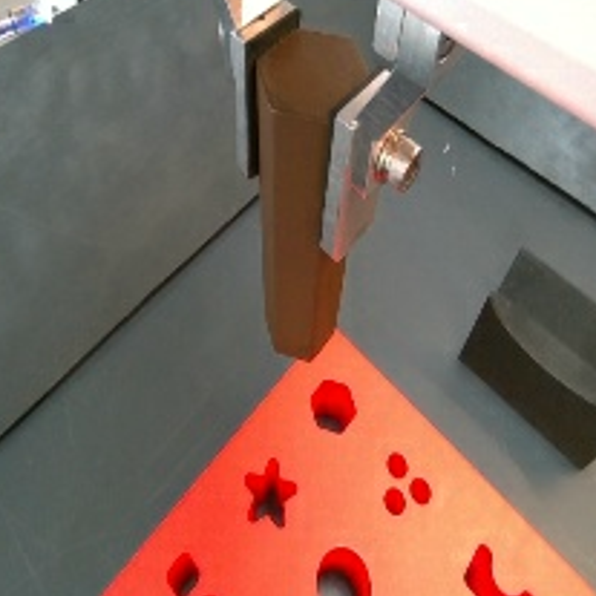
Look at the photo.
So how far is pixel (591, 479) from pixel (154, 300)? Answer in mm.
409 mm

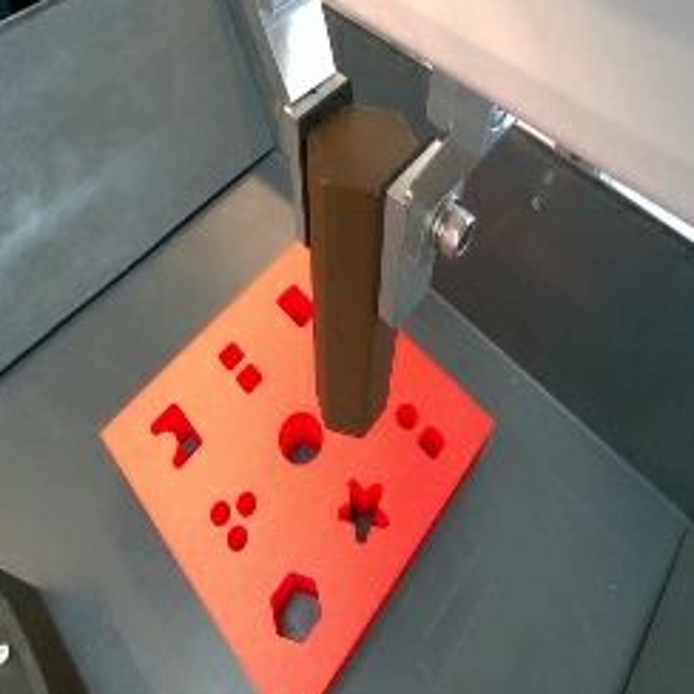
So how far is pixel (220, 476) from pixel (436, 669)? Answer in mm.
196 mm

